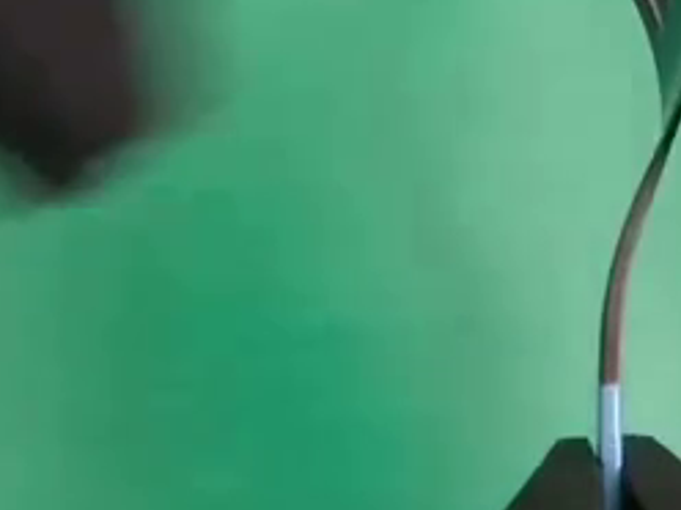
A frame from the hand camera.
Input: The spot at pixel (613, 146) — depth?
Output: 22.1 cm
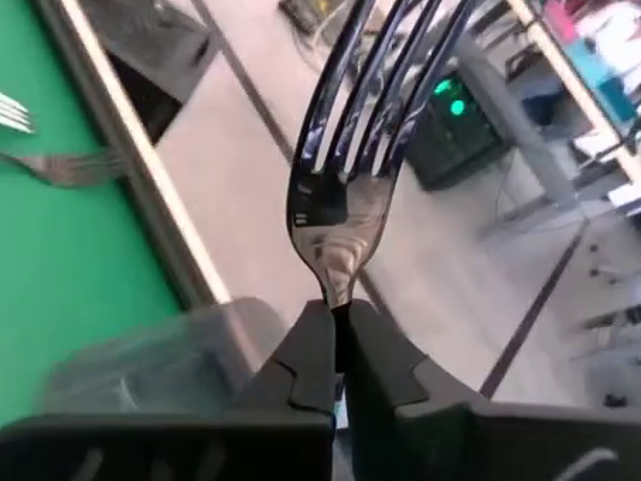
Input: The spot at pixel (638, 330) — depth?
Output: 317.4 cm
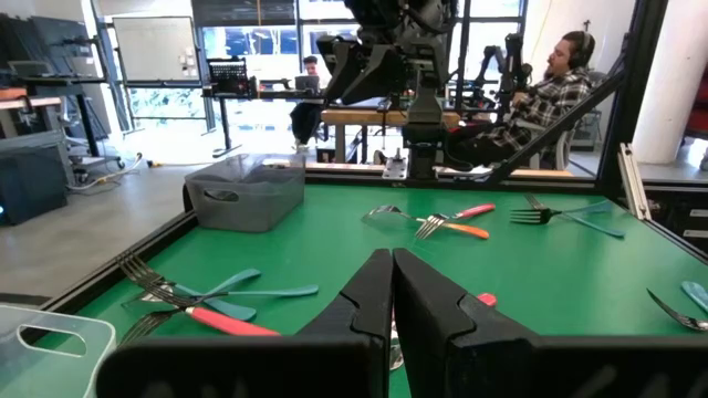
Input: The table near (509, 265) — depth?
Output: 45.2 cm
